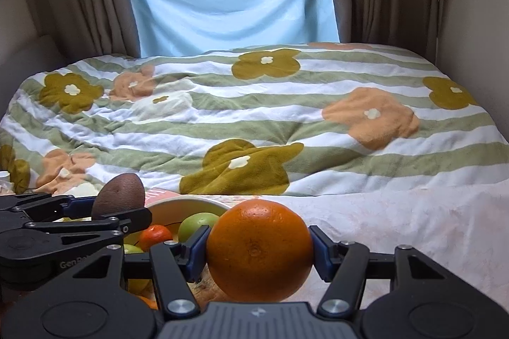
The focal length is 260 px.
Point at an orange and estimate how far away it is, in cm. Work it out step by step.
Location: (258, 244)
Endpoints: (206, 250), (312, 250)
Size in the image = 312 - 206 = 106 px
Real size ≈ 4.9 cm
Distance = focal length · real size / size in the image = 260 · 4.9 / 106 = 12.0 cm
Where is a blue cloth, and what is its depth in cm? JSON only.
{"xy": [196, 3], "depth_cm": 122.3}
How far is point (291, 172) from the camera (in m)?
0.60
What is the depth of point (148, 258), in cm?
8.7
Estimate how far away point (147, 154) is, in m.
0.73
